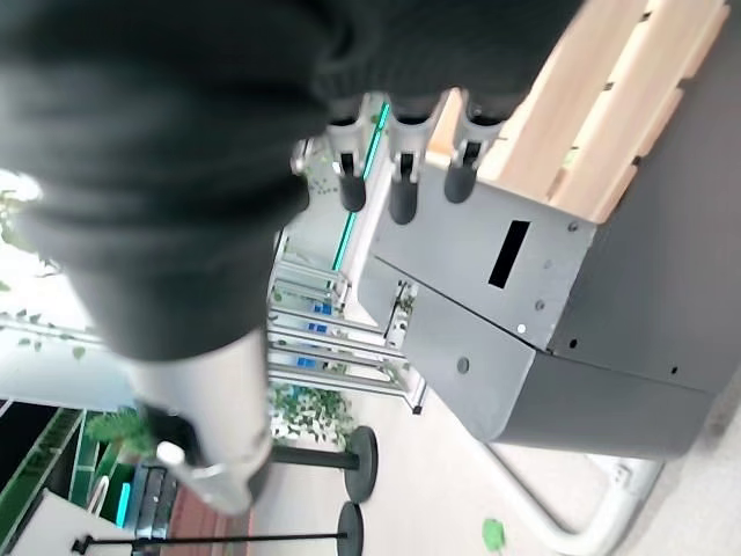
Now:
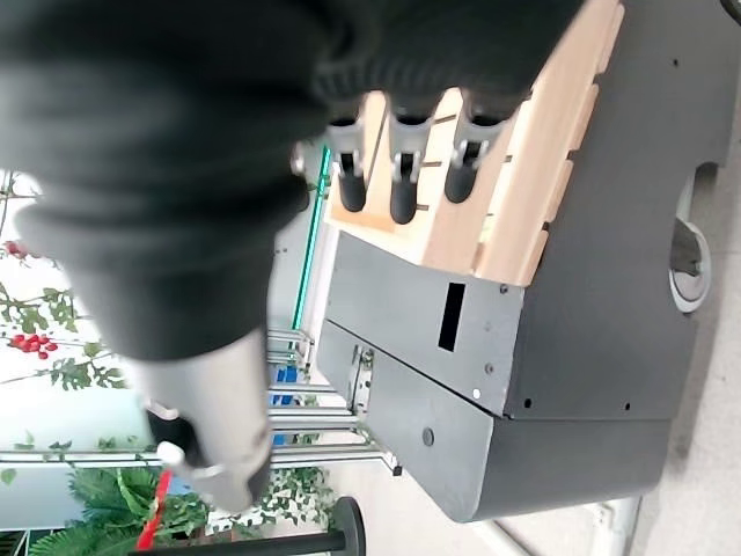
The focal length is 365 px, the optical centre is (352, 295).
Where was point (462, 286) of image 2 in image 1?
[526, 224]
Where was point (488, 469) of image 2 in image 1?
[519, 398]
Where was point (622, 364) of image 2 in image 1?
[680, 326]
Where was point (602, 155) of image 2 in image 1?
[714, 93]
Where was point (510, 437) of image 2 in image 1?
[549, 371]
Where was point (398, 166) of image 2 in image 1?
on the gripper
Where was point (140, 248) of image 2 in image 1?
on the gripper
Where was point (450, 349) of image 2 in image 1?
[501, 286]
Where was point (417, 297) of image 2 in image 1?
[474, 233]
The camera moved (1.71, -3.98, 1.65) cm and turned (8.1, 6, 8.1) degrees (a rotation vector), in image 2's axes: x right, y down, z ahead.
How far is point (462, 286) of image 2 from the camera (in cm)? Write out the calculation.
In image 1: (526, 224)
Lens distortion: small
Corrected for the turn = (526, 224) rotated by (-8.1, -6, -8.1) degrees = (471, 259)
Disparity in y = 259 - 286 = -27 px
Pixels from centre = 259 - 295 = -36 px
Depth = (focal length * move down - pixels from centre * move ahead) / disparity = (365 * (-3.98) - (-36) * 1.65) / (-27) = (-1452.7 - (-59.4)) / (-27) = -1393.3 / (-27) = 51.6 cm
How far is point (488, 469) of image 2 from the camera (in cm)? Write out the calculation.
In image 1: (519, 398)
Lens distortion: small
Corrected for the turn = (519, 398) rotated by (-8.1, -6, -8.1) degrees = (497, 428)
Disparity in y = 428 - 469 = -41 px
Pixels from centre = 428 - 295 = 133 px
Depth = (focal length * move down - pixels from centre * move ahead) / disparity = (365 * (-3.98) - 133 * 1.65) / (-41) = (-1452.7 - 219.45) / (-41) = -1672.15 / (-41) = 40.8 cm
